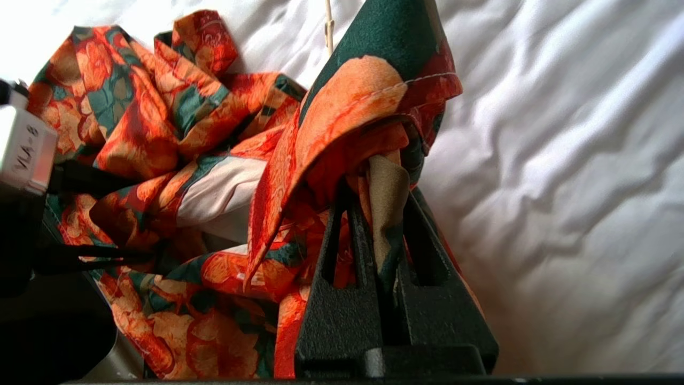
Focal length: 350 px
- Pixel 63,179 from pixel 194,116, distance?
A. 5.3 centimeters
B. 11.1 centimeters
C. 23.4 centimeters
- B
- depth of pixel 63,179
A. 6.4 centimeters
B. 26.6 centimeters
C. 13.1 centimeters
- B
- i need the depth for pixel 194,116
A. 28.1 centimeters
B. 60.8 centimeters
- A
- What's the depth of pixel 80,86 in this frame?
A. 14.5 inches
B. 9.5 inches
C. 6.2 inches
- A
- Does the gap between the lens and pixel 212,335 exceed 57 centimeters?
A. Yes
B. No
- B
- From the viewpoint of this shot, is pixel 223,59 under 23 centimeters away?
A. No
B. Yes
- A
